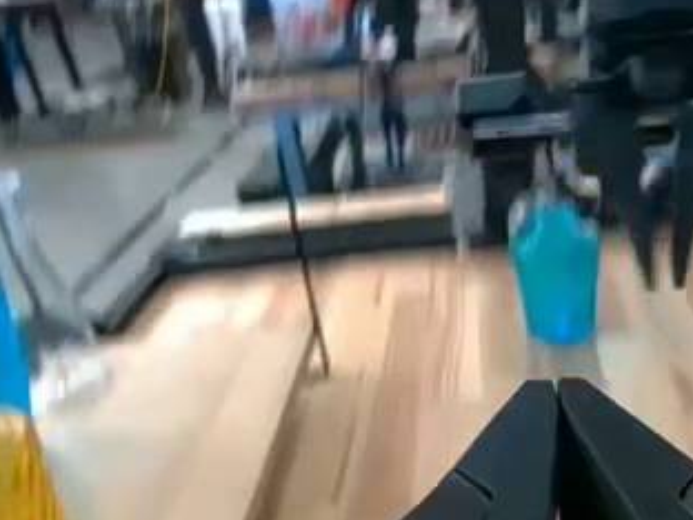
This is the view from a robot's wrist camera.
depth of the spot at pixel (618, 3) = 0.29 m
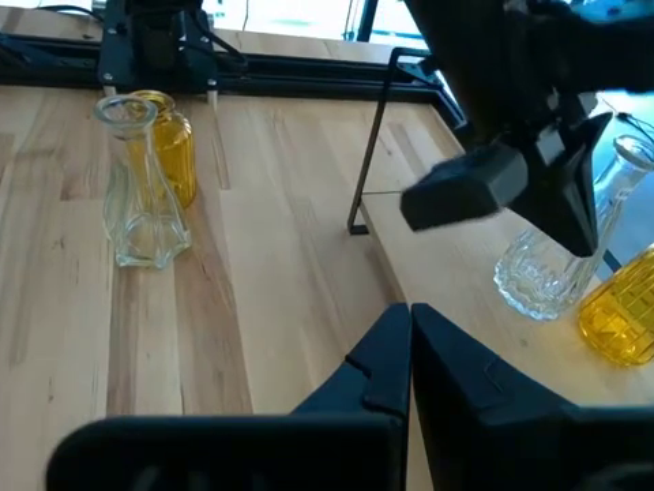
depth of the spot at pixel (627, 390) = 0.31 m
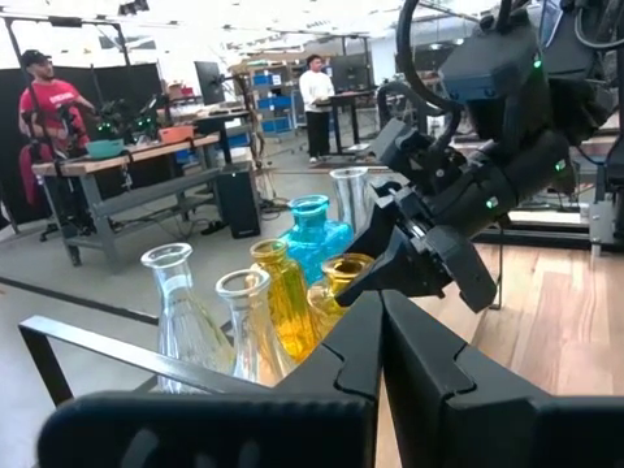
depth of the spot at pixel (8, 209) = 4.41 m
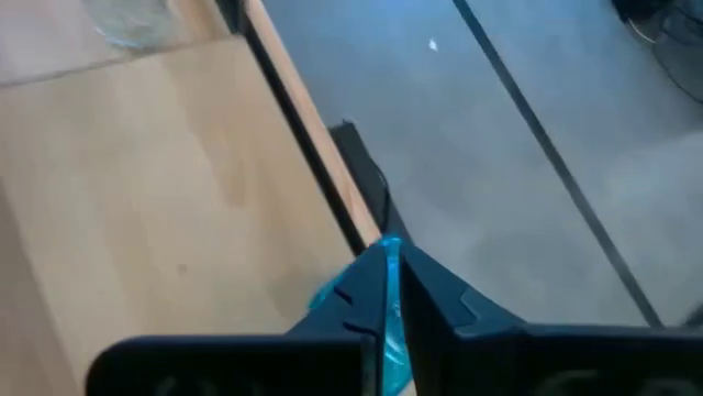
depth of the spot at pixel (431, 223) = 1.33 m
